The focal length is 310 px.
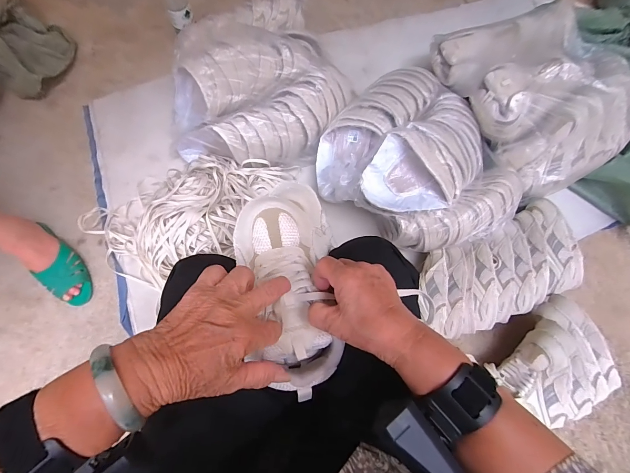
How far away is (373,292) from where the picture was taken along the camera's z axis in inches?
10.97

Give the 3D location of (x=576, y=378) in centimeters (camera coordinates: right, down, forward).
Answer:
(52.2, 28.5, 61.7)

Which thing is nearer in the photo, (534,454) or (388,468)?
(534,454)

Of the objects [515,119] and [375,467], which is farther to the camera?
[515,119]

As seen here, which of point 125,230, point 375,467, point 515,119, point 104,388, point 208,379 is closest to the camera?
point 104,388

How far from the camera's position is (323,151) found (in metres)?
0.790

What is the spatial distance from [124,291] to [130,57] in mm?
653

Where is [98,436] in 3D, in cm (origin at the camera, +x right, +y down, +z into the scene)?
(-14.2, 13.1, 20.1)

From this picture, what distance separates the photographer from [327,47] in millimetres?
927

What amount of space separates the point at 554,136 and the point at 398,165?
38.0cm

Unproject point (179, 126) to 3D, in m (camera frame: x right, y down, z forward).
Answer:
(-0.337, -0.272, 0.791)

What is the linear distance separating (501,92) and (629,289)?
65.4 centimetres

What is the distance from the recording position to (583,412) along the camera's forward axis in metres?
0.618

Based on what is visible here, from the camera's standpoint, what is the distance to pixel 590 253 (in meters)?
0.826

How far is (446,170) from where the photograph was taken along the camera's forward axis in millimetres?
648

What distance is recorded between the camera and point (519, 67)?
708 millimetres

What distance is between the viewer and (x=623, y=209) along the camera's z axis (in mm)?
820

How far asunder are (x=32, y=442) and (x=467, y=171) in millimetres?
752

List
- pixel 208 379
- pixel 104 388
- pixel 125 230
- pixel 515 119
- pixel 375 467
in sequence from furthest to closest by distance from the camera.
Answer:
1. pixel 125 230
2. pixel 515 119
3. pixel 375 467
4. pixel 208 379
5. pixel 104 388

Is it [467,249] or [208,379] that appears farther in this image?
[467,249]

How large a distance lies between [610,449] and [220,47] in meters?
1.286

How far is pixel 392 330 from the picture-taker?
10.17 inches

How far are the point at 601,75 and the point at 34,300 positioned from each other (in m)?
1.428
